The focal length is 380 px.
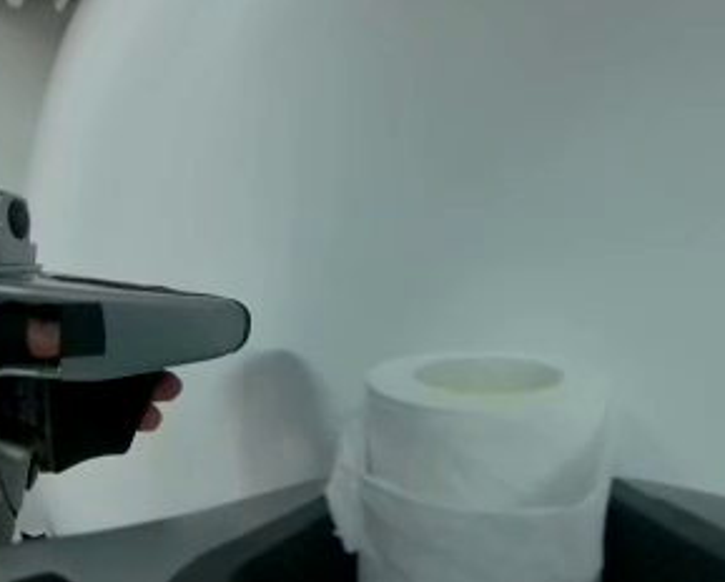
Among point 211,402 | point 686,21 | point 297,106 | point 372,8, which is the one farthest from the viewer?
point 211,402

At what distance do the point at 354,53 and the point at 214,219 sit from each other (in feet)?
0.460

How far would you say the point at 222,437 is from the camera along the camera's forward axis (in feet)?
0.835

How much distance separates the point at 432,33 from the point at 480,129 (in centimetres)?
5.8

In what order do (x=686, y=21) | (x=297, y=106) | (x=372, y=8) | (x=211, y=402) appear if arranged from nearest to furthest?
(x=686, y=21) → (x=372, y=8) → (x=297, y=106) → (x=211, y=402)

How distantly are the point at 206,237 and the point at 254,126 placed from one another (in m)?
0.080

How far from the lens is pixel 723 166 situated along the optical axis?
0.260 feet

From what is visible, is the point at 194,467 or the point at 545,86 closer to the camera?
the point at 545,86

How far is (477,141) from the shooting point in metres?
0.137

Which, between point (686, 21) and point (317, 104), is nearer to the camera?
point (686, 21)

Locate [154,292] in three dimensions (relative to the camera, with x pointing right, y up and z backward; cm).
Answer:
(-8.5, 0.0, -15.5)

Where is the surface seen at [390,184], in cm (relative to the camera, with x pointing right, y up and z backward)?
(1.1, 4.7, -16.5)

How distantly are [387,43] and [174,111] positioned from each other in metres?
0.239

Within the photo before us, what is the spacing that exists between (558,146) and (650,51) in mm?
50

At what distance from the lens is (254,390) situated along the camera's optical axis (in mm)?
227

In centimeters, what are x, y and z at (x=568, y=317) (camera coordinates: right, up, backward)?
(6.8, -0.9, -11.4)

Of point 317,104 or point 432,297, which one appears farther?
point 317,104

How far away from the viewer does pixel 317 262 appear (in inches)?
7.58

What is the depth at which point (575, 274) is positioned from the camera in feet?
0.369

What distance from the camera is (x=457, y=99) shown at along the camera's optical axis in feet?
0.471

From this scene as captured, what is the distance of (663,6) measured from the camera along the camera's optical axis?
0.289ft

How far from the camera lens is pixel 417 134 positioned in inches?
6.13

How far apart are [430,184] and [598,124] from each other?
70 mm
